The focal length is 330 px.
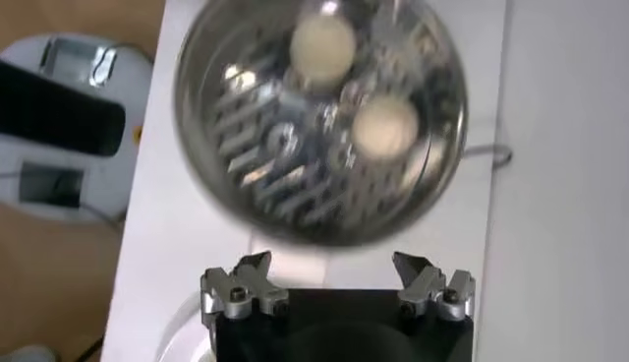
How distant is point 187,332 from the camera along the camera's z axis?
18.30 inches

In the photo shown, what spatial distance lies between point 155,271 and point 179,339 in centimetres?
10.6

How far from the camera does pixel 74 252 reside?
1177 mm

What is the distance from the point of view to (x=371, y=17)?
387mm

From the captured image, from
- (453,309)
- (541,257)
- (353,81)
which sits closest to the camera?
(453,309)

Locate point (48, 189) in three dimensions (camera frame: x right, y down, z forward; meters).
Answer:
(-0.790, 0.013, 0.946)

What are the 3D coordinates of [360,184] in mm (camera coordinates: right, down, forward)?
(50, 0, 391)

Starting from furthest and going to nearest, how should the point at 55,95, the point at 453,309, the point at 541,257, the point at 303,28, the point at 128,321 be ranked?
the point at 55,95 > the point at 541,257 > the point at 128,321 > the point at 303,28 > the point at 453,309

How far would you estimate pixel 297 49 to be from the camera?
36.7 cm

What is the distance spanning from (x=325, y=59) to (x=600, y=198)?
0.572 m

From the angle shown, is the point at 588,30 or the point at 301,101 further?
the point at 588,30

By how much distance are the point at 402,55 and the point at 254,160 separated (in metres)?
0.220

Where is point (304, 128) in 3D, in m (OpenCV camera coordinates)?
(-0.016, -0.066, 0.382)

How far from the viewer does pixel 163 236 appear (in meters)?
0.492

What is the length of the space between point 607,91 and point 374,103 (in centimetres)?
53.8

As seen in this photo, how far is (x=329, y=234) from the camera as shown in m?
0.372

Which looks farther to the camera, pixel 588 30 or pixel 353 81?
pixel 588 30

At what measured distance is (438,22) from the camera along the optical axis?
1.096 ft

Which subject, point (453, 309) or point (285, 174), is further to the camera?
point (285, 174)

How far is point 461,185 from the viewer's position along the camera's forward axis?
1.810 ft

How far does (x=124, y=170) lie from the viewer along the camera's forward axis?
0.963 metres

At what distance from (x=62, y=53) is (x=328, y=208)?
1.129 meters

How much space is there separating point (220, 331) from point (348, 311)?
0.057 metres
